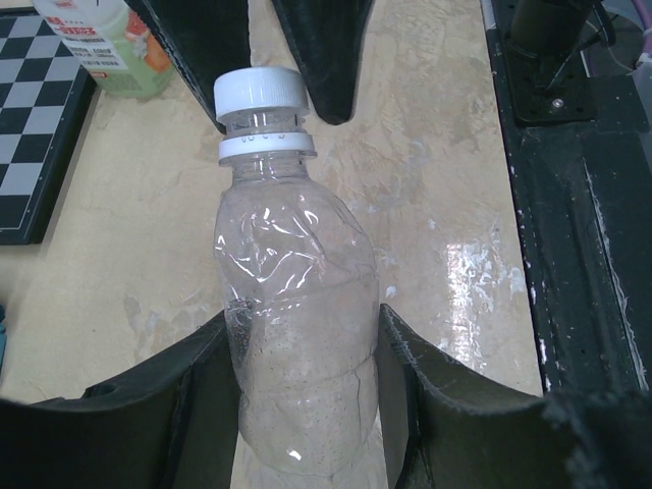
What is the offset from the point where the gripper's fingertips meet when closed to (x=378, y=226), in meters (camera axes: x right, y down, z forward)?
(0.048, -0.043, 0.198)

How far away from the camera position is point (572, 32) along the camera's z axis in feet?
1.16

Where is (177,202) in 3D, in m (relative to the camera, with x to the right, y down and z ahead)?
(-0.147, -0.043, 0.377)

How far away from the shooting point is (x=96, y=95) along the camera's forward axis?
1.448 feet

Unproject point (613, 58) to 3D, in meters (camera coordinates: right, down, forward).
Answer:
(0.274, -0.184, 0.383)

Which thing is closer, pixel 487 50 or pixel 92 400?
pixel 92 400

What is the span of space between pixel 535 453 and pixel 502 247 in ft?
1.03

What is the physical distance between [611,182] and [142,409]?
1.272ft

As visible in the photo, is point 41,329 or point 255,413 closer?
point 255,413

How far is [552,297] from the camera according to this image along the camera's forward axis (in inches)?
11.99

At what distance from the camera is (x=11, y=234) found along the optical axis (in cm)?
35.7

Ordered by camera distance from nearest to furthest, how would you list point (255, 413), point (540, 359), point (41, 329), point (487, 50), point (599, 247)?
point (255, 413) → point (540, 359) → point (599, 247) → point (41, 329) → point (487, 50)

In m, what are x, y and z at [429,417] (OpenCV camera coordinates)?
(0.016, 0.027, 0.064)

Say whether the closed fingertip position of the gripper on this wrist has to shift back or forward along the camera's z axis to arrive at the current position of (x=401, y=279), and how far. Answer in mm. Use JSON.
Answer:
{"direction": "forward", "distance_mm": 178}

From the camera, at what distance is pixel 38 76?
43.4 centimetres

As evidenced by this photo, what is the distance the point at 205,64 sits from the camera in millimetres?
126

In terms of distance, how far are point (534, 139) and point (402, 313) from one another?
0.20 m

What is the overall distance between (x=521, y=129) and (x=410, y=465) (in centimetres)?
36.3

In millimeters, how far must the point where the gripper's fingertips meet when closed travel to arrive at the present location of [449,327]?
191

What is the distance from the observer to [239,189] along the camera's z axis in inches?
4.68

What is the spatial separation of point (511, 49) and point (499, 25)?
1.67 inches

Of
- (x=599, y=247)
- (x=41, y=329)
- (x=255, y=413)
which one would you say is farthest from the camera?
(x=41, y=329)

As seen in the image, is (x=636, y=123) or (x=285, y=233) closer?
(x=285, y=233)

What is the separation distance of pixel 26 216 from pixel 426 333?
372mm

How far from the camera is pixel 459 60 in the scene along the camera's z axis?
1.349 ft

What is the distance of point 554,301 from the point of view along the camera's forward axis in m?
0.30

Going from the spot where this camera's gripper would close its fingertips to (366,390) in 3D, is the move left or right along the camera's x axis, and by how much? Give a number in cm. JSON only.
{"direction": "right", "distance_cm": 1.8}
